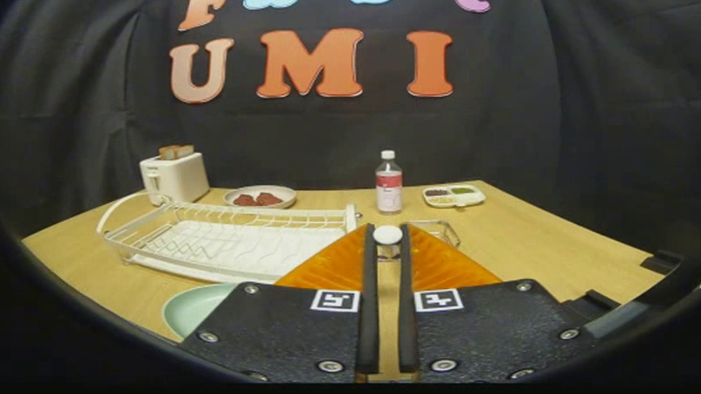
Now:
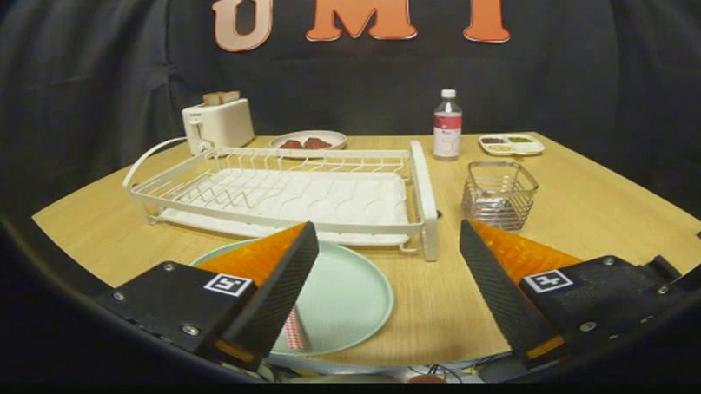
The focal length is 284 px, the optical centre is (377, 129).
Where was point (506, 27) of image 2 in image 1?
[449, 80]
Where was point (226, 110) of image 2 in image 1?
[181, 165]
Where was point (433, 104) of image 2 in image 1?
[375, 163]
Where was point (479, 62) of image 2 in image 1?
[422, 116]
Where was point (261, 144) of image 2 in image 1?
[216, 198]
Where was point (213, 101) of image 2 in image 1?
[168, 155]
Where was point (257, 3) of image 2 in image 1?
[212, 54]
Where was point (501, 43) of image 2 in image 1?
[444, 97]
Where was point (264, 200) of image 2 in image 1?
[221, 253]
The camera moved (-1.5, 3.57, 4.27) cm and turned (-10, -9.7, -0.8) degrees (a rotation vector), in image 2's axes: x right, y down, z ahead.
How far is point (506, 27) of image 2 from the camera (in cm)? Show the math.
Same point in image 1: (449, 80)
Lens distortion: too large to triangulate
Depth by eye ≈ 74.9 cm
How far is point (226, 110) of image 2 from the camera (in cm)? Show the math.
Same point in image 1: (181, 165)
Lens distortion: too large to triangulate
Depth by eye ≈ 65.2 cm
